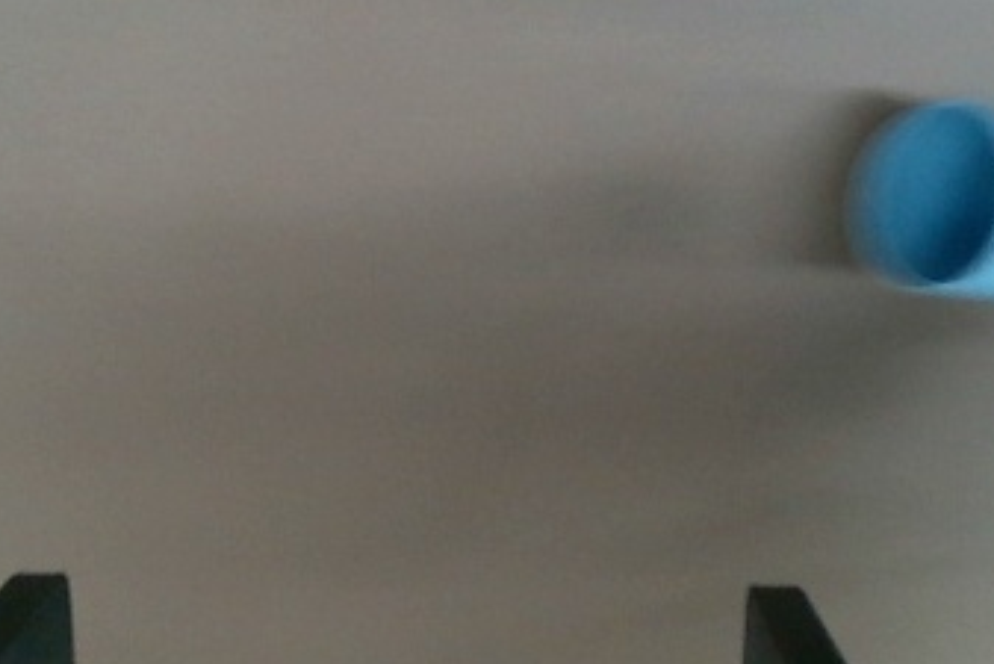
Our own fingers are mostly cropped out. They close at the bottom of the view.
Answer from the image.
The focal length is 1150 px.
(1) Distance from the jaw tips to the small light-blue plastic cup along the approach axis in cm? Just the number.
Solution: 32.4
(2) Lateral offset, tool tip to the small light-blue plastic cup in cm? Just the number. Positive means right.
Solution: +22.2
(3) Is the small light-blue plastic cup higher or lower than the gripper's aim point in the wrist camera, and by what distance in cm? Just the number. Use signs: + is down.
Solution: -4.0
